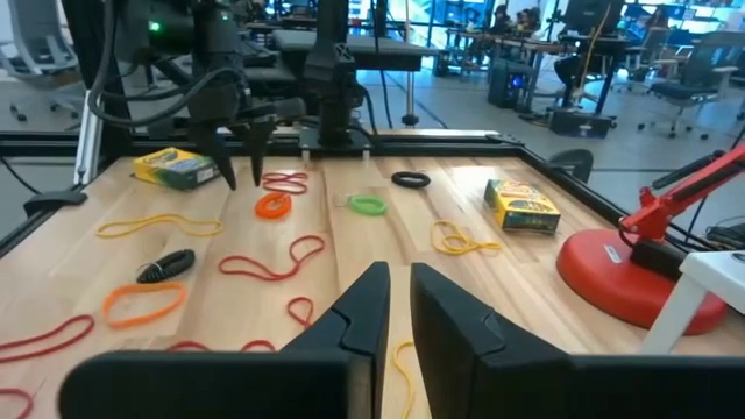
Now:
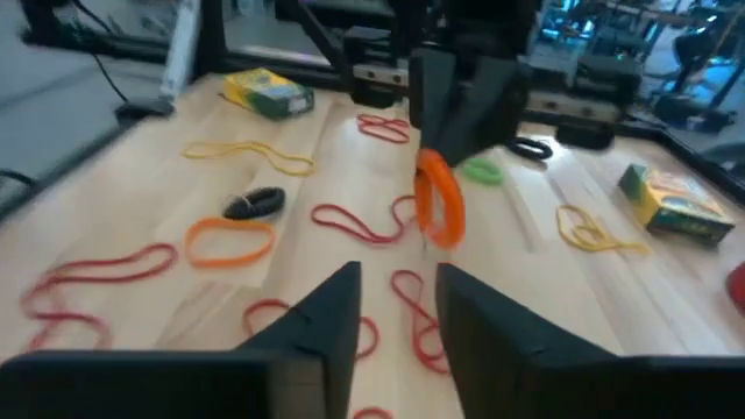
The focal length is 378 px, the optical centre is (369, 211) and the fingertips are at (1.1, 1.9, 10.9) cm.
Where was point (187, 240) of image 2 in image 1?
[105, 308]
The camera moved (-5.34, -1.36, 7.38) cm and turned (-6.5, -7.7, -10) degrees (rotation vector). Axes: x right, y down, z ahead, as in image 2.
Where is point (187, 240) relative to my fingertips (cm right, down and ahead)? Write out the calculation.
In image 1: (105, 308)
Lens distortion: small
Without the rotation = (105, 308) rotated by (6.5, 7.7, 10) degrees = (170, 219)
Disparity in y = 219 - 240 = -21 px
Pixels from centre = 219 - 211 = 8 px
Depth = (focal length * move down - pixels from centre * move ahead) / disparity = (378 * (-1.36) - 8 * 7.38) / (-21) = (-514.08 - 59.04) / (-21) = -573.12 / (-21) = 27.3 cm
Right of the camera = (x - centre x) * depth / focal length = (187 - 369) * 27.3 / 378 = -13.1 cm
Down from the camera = (y - centre y) * depth / focal length = (240 - 211) * 27.3 / 378 = 2.1 cm
From the fingertips = (right, down, depth) - fingertips = (-13.1, 2.1, 27.3) - (1.1, 1.9, 10.9) = (-14.2, 0.2, 16.4) cm
If I closed now, would that point be between the fingertips? no
